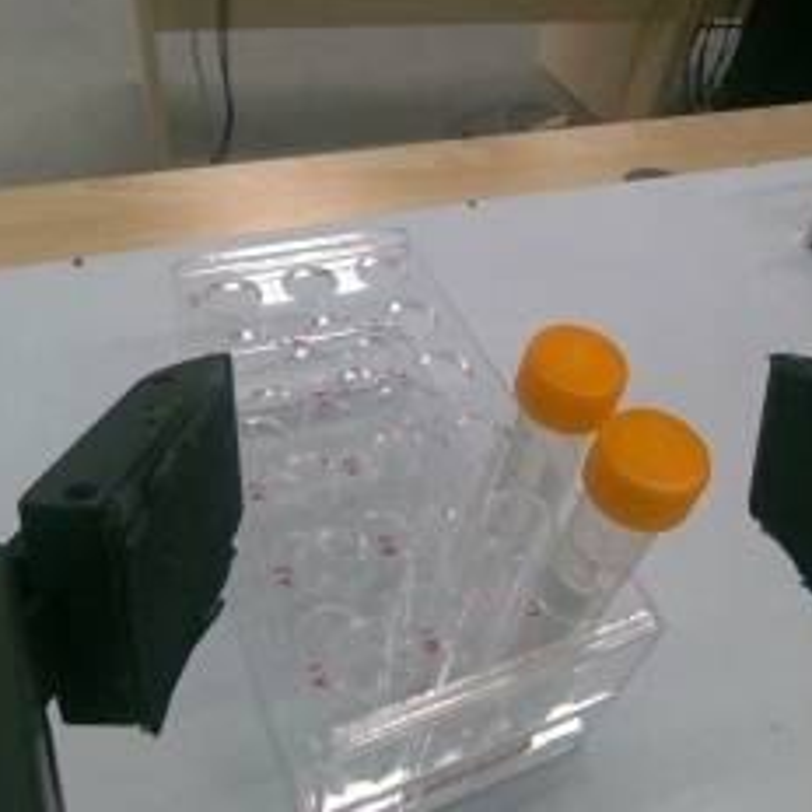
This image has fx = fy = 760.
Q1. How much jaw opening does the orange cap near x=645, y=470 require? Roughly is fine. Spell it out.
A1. Two centimetres

